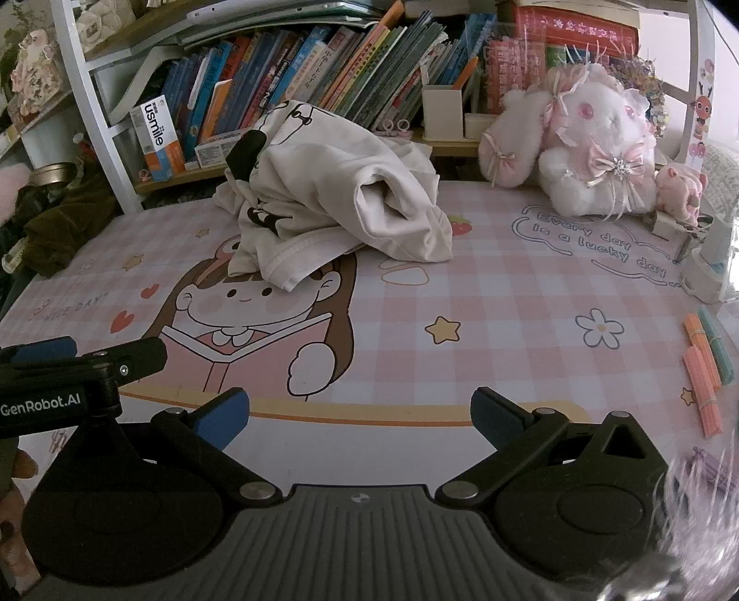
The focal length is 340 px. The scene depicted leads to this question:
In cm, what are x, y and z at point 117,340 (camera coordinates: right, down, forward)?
(-24.2, 3.1, 28.4)

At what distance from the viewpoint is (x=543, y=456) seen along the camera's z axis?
0.220 ft

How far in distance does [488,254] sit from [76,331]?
0.456 metres

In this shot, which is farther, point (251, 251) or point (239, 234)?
point (239, 234)

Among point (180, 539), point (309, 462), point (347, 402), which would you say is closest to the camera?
point (180, 539)

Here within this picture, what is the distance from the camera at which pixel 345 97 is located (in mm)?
434

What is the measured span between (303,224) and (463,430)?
201 mm

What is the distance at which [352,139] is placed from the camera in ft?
1.049

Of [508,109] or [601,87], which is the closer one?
[601,87]

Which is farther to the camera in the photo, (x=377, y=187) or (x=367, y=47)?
(x=367, y=47)

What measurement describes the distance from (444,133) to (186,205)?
1.311ft

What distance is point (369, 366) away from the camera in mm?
228

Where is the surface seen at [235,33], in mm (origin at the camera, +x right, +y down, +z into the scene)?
(-185, -412, 370)

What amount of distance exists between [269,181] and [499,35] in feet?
1.205

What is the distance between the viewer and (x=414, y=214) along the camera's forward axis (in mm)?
262

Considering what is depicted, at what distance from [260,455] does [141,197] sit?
578 millimetres

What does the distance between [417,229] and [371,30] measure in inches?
12.68

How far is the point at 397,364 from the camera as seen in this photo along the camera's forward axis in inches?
8.91

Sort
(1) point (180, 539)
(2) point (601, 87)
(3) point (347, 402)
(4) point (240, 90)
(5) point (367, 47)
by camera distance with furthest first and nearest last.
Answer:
1. (4) point (240, 90)
2. (5) point (367, 47)
3. (2) point (601, 87)
4. (3) point (347, 402)
5. (1) point (180, 539)

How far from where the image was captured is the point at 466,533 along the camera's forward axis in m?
0.044

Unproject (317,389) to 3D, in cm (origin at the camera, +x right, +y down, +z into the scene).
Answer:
(-2.7, 5.2, 22.0)

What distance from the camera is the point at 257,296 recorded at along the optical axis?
297 millimetres

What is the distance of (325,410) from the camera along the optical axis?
20.7 cm
